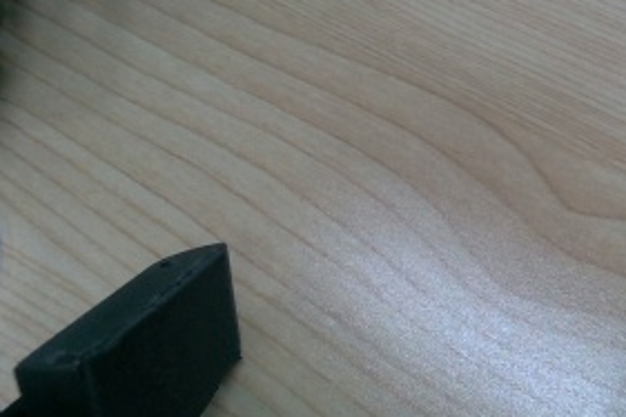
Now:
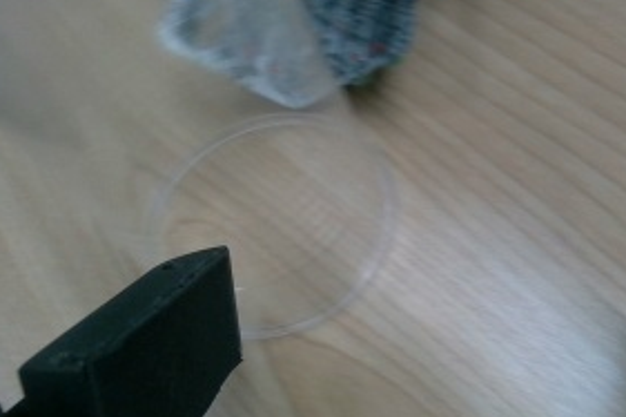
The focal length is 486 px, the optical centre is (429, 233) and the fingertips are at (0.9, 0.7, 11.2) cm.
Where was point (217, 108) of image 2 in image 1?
out of view
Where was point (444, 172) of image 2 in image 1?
[59, 194]
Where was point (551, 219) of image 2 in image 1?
[187, 228]
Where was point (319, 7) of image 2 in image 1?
out of view
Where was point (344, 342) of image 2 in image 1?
out of view
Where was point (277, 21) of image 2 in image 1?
out of view
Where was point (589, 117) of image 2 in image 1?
[244, 99]
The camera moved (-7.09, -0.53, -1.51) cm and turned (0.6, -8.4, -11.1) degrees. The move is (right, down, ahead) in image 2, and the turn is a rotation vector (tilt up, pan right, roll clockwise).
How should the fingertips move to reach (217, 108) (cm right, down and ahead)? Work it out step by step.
Same point in image 1: out of view, so can't triangulate
Depth by eye: about 15.7 cm
Right of the camera = (x - centre x) * depth / focal length = (217 - 429) * 15.7 / 486 = -6.8 cm
Down from the camera = (y - centre y) * depth / focal length = (108 - 233) * 15.7 / 486 = -4.0 cm
Offset = (right, down, depth) - fingertips = (-6.8, -4.0, 15.7) - (0.9, 0.7, 11.2) = (-7.7, -4.7, 4.5) cm
Between the fingers? no
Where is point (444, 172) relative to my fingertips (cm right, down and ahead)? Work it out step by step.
Same point in image 1: (59, 194)
Lens distortion: small
With the camera's turn undone = (59, 194) rotated by (-0.6, 8.4, 11.1) degrees = (173, 145)
Shift in x = 173 - 444 = -271 px
Pixels from centre = 173 - 429 = -256 px
Depth = (focal length * move right - pixels from centre * move ahead) / shift = (486 * (-7.09) - (-256) * (-1.51)) / (-271) = (-3445.74 - 386.56) / (-271) = -3832.3 / (-271) = 14.1 cm
Right of the camera = (x - centre x) * depth / focal length = (444 - 429) * 14.1 / 486 = 0.4 cm
Down from the camera = (y - centre y) * depth / focal length = (172 - 233) * 14.1 / 486 = -1.8 cm
Offset = (right, down, depth) - fingertips = (0.4, -1.8, 14.1) - (0.9, 0.7, 11.2) = (-0.5, -2.5, 2.9) cm
Between the fingers? no
